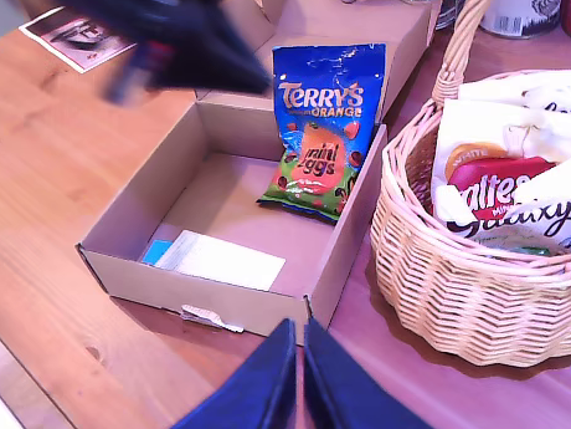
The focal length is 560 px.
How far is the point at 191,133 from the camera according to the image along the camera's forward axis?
568 millimetres

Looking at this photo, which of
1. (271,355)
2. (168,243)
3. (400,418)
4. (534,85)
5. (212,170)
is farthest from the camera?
(212,170)

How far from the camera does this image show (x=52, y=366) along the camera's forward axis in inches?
17.99

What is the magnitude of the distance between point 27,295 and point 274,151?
0.881ft

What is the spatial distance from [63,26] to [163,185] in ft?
1.567

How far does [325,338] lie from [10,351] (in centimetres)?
43.7

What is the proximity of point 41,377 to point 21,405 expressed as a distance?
2.5 cm

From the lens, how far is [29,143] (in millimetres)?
675

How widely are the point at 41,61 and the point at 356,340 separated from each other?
0.633 meters

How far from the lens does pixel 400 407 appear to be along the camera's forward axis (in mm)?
90

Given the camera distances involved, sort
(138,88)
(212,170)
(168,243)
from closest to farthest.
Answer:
(138,88)
(168,243)
(212,170)

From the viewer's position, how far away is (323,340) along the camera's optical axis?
0.383ft

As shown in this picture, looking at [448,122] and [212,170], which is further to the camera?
[212,170]

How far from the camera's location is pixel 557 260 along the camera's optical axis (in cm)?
31.4

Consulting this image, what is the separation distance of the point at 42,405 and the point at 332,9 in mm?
546

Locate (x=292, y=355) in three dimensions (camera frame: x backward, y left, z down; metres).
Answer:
(-0.113, -0.001, 0.028)

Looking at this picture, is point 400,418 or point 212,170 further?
point 212,170

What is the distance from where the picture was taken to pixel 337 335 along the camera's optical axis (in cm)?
43.8

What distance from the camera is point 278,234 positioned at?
1.696 ft

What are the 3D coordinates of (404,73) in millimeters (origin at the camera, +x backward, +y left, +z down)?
(-561, -118, -140)

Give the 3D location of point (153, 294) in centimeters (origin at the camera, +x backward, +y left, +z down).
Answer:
(-45.4, 10.7, 6.4)

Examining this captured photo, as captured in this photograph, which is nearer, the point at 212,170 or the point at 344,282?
the point at 344,282

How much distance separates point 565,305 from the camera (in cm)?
32.0
